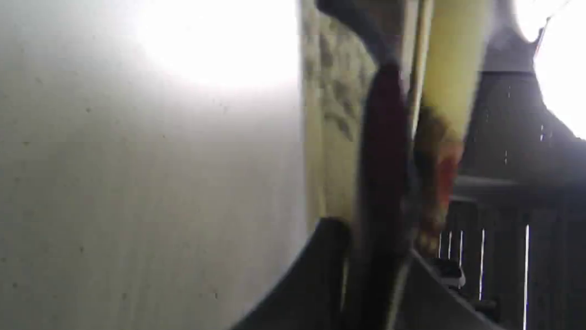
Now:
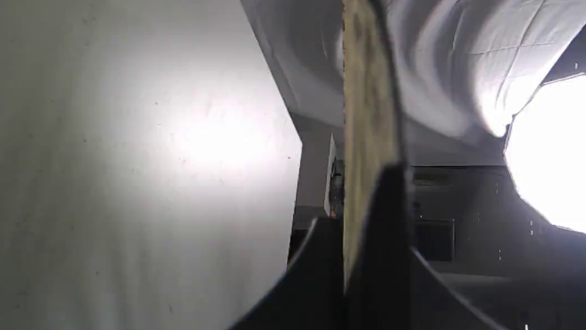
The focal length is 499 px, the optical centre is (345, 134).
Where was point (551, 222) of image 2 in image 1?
[574, 134]
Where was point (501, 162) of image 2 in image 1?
[527, 68]
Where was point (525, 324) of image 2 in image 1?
[527, 225]
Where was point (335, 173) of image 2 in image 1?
hidden
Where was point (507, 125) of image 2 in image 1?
[541, 29]
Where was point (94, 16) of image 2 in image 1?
out of view
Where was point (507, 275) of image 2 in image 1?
[513, 179]
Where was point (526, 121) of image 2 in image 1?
[560, 25]
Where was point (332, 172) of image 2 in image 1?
hidden
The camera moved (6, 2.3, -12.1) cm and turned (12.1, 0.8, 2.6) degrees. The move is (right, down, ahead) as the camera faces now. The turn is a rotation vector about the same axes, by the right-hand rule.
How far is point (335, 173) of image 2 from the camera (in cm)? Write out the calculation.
Same point in image 1: hidden, so can't triangulate
Estimated depth ≈ 319.0 cm
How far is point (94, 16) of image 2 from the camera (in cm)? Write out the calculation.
Same point in image 1: out of view, so can't triangulate
Estimated depth ≈ 29.6 cm
